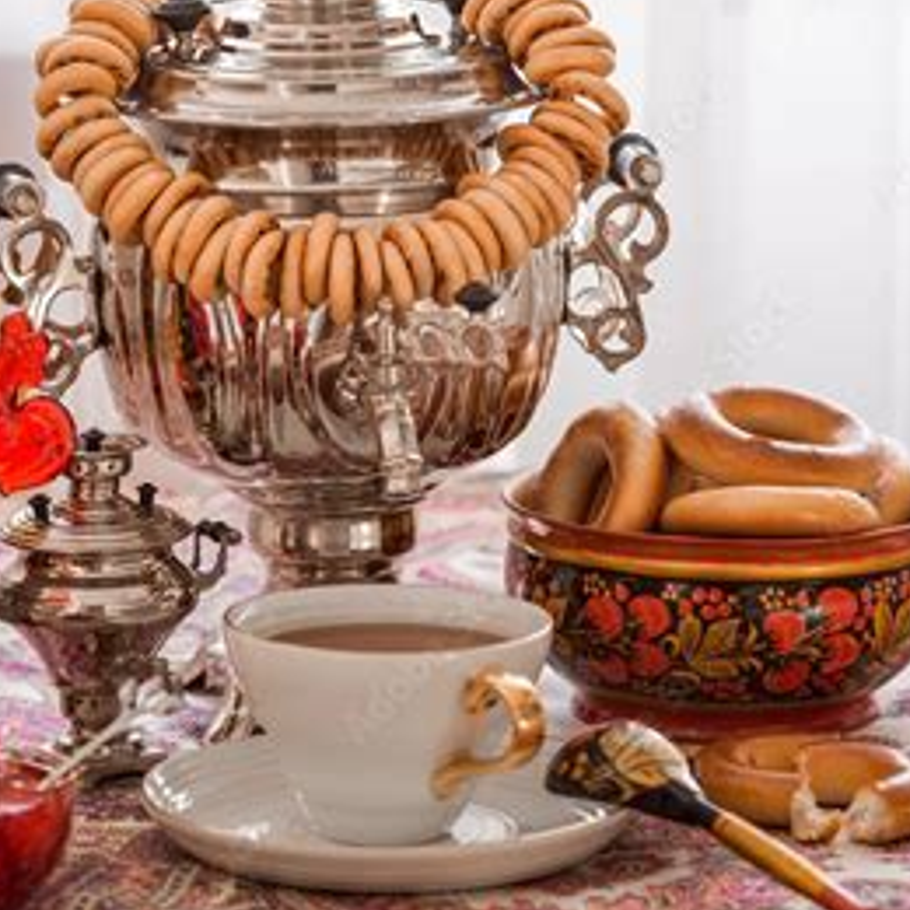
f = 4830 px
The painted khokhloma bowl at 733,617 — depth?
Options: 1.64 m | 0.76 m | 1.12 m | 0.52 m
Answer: 1.64 m
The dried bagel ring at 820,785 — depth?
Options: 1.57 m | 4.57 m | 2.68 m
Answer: 1.57 m
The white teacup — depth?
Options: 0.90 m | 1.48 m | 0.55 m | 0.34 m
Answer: 1.48 m
